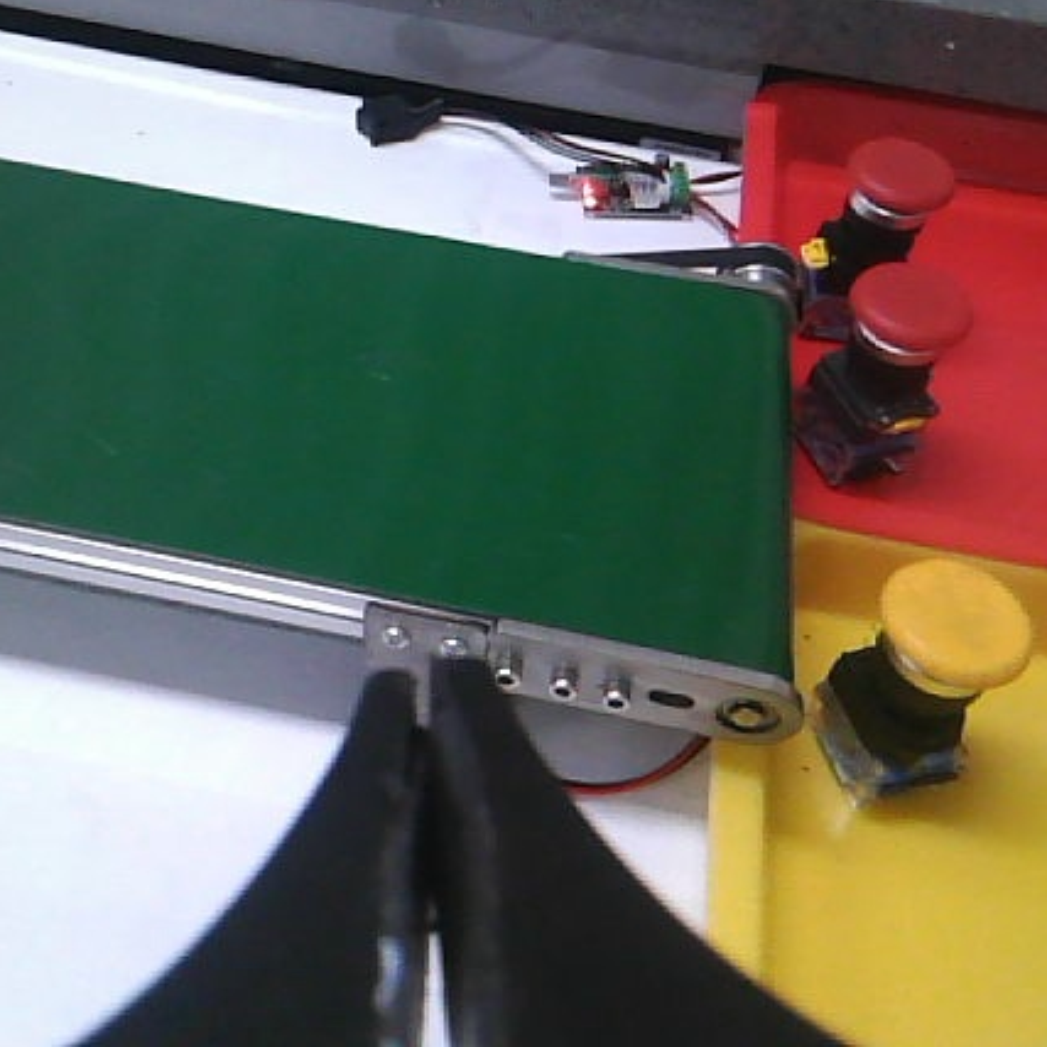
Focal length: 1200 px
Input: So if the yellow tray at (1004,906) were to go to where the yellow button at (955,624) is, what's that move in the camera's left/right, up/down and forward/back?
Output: left: 2.6 cm, up: 8.2 cm, back: 2.9 cm
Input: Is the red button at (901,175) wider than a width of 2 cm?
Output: yes
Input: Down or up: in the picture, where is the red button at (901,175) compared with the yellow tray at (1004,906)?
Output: up
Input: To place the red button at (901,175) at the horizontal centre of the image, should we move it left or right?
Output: left
